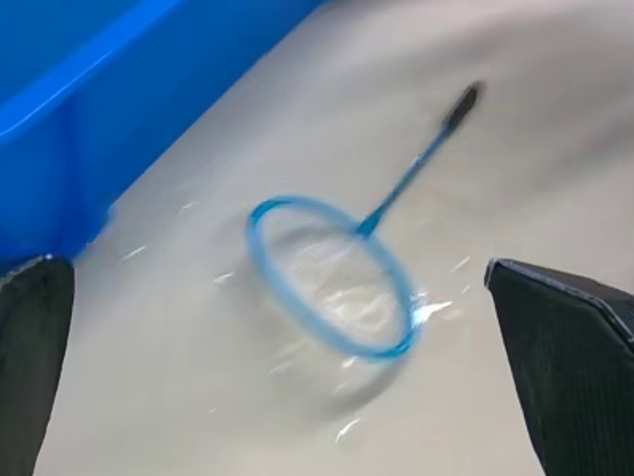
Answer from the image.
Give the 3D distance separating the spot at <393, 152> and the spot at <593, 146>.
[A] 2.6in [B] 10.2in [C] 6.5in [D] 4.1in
D

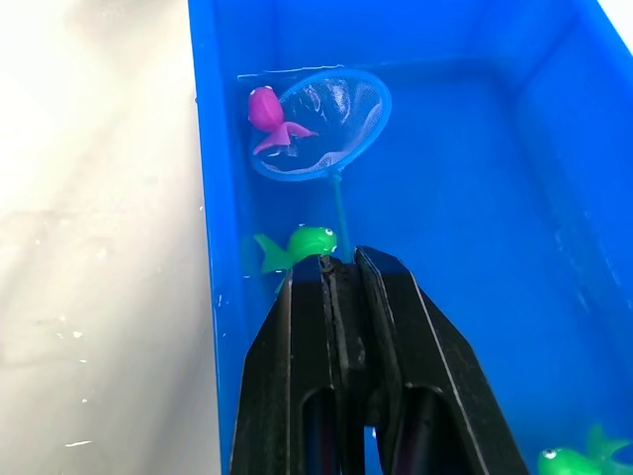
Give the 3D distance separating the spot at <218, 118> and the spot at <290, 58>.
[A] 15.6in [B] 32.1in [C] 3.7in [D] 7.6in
C

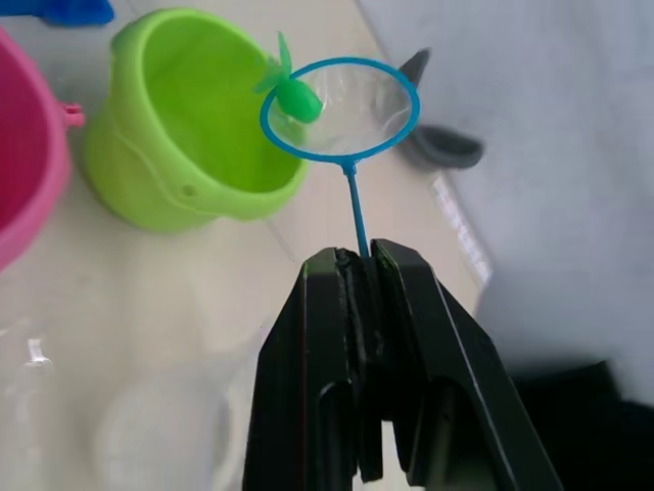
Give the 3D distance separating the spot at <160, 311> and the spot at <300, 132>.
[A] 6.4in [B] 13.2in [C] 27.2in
A

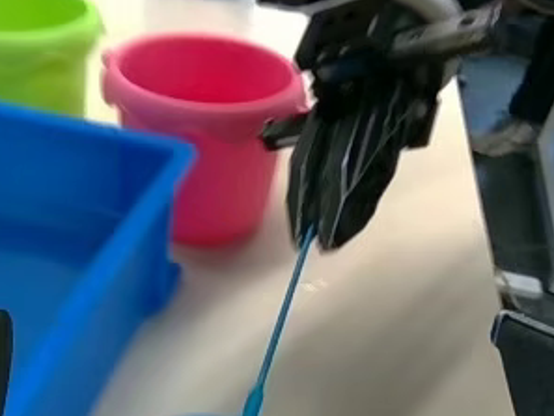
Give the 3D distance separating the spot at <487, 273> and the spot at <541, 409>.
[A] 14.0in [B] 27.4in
A

